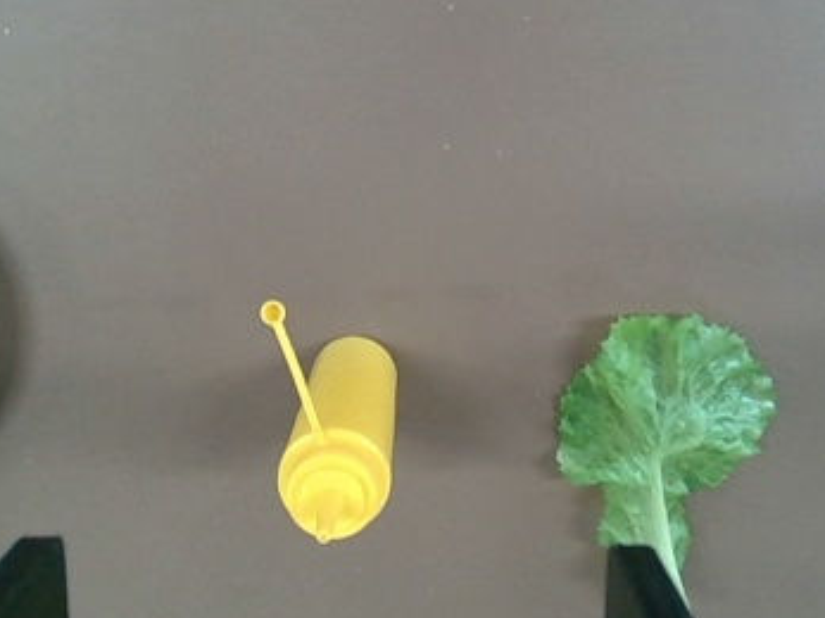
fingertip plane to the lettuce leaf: 33.0 cm
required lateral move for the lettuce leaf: right
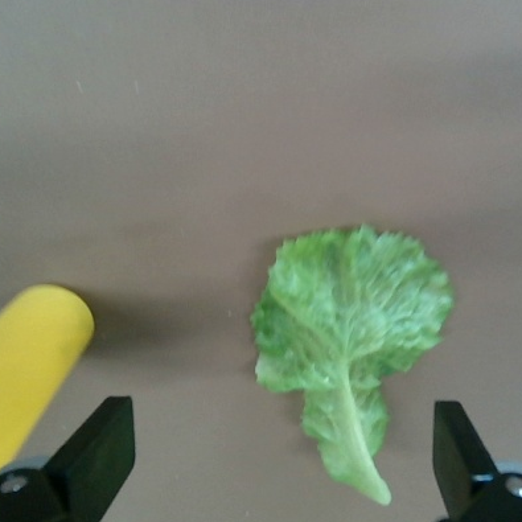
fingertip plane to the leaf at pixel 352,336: 12.6 cm
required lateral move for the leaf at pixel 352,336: right
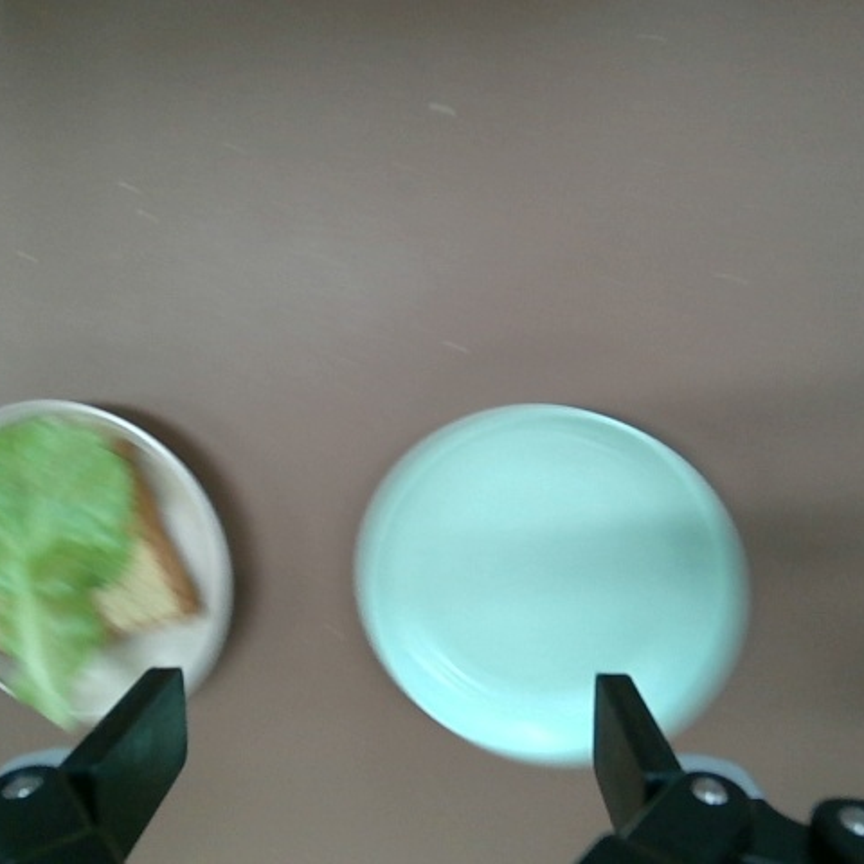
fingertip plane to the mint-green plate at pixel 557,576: 22.4 cm
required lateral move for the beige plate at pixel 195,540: left
